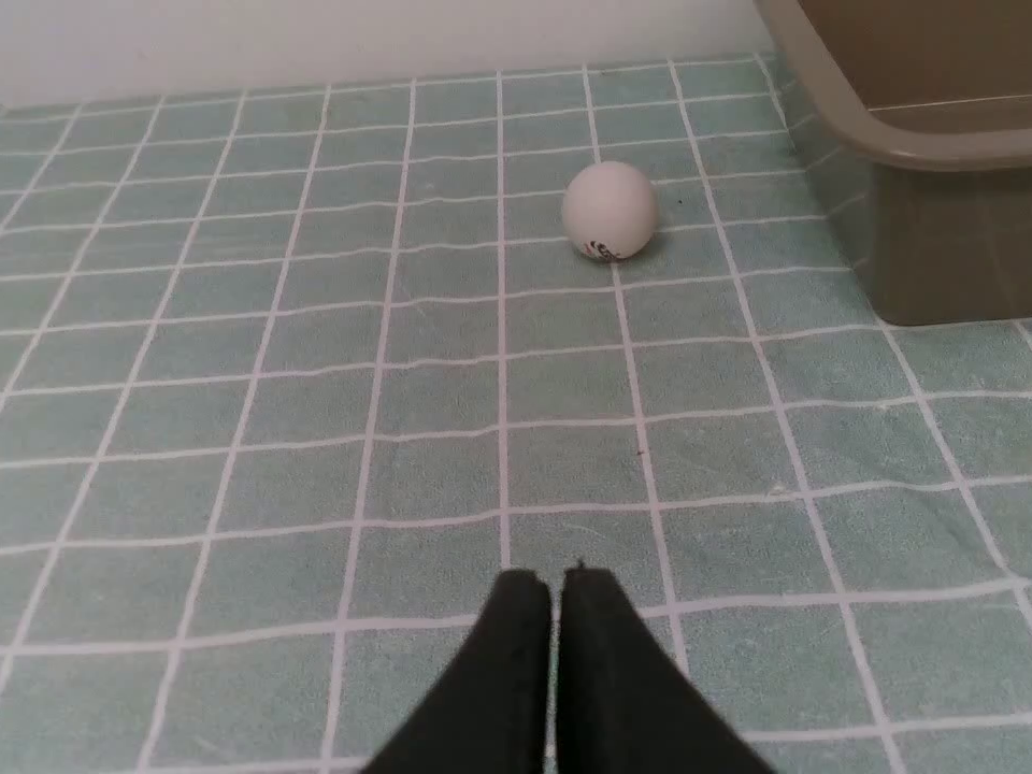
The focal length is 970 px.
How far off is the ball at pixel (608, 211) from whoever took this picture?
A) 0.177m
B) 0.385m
B
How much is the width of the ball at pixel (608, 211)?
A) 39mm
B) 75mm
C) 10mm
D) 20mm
A
